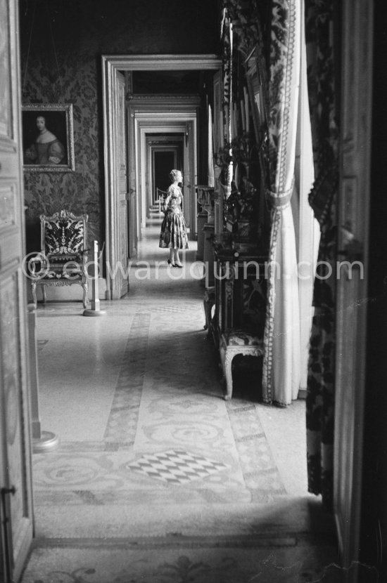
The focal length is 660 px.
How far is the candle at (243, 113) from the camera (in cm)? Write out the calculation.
Edges: (242, 100), (243, 131)
Real size ≈ 25.2 cm
Apparent size = sqrt((243 - 242)^2 + (131 - 100)^2) = 31 px
Distance from the camera = focal length * real size / apparent size = 660 * 25.2 / 31 = 536.5 cm
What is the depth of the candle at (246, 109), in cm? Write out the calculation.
Edges: (245, 86), (248, 131)
Real size ≈ 35.1 cm
Apparent size = sqrt((248 - 245)^2 + (131 - 86)^2) = 45 px
Distance from the camera = focal length * real size / apparent size = 660 * 35.1 / 45 = 514.8 cm
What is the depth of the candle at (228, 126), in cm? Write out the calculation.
Edges: (227, 105), (227, 142)
Real size ≈ 34.8 cm
Apparent size = 142 - 105 = 37 px
Distance from the camera = focal length * real size / apparent size = 660 * 34.8 / 37 = 620.8 cm
